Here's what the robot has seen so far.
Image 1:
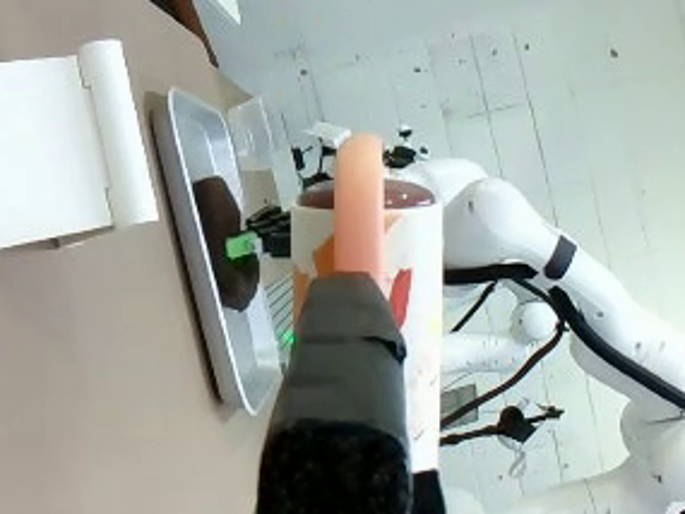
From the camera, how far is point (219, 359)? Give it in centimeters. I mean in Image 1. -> 88.3cm
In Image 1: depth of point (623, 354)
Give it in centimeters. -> 103.0cm
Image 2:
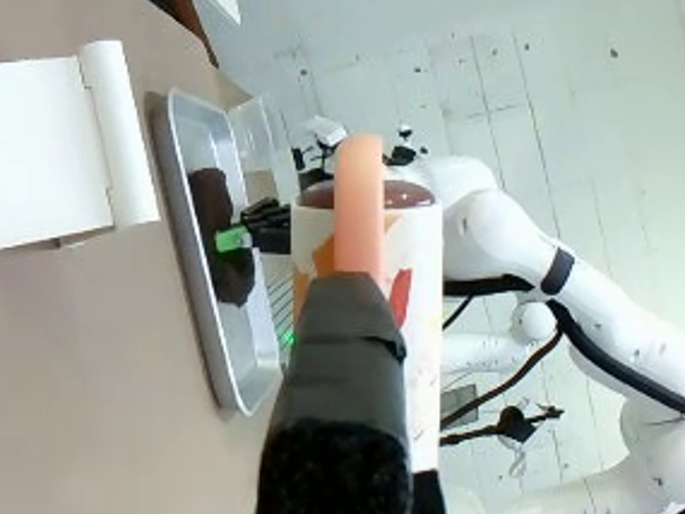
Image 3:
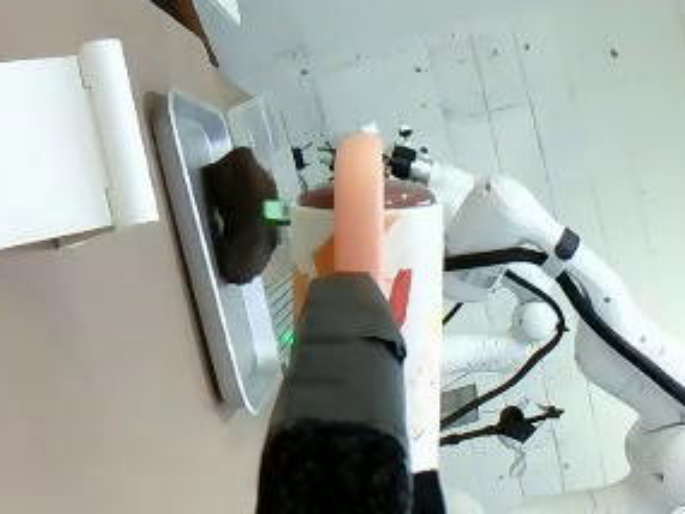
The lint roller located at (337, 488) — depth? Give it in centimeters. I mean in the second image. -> 9.0cm
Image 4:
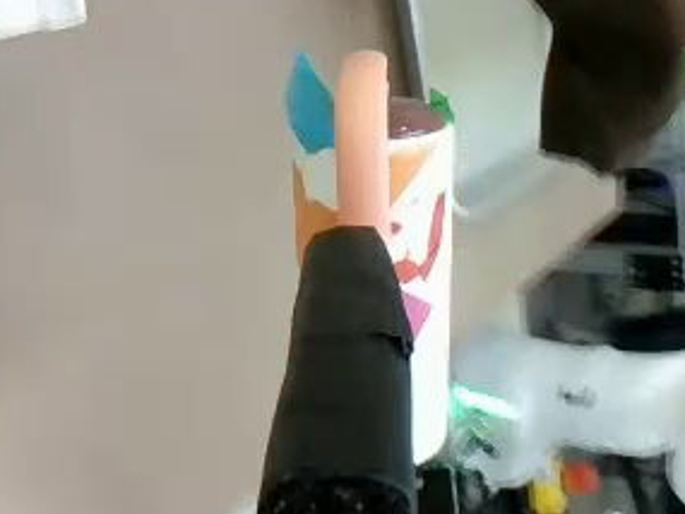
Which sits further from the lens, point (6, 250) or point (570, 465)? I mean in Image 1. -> Point (570, 465)
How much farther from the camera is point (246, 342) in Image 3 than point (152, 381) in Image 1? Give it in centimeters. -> 37.4cm
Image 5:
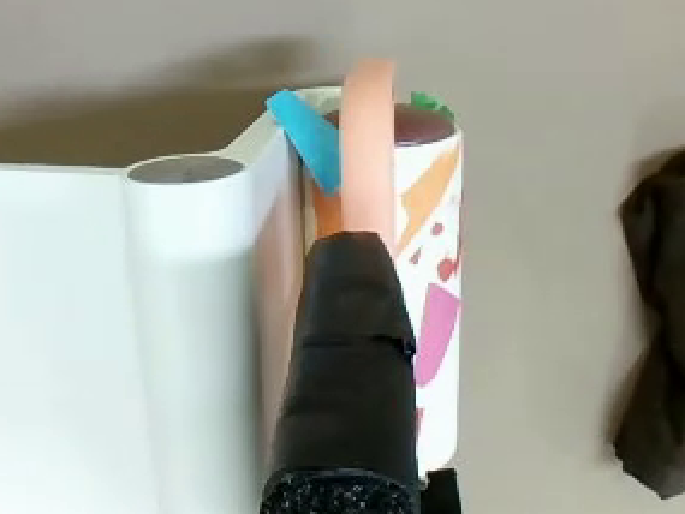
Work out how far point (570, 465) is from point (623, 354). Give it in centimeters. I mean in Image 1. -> 299.3cm
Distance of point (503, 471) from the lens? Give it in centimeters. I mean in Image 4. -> 104.9cm
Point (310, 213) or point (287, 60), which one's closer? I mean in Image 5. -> Point (310, 213)
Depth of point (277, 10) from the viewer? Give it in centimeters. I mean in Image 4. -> 57.0cm
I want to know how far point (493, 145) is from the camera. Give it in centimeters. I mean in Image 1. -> 387.7cm
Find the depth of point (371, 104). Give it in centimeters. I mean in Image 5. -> 17.7cm
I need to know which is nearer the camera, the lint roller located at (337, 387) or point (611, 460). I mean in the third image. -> The lint roller located at (337, 387)
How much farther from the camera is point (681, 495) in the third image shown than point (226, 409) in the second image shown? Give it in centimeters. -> 15.3cm
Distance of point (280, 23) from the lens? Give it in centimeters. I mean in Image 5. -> 25.1cm
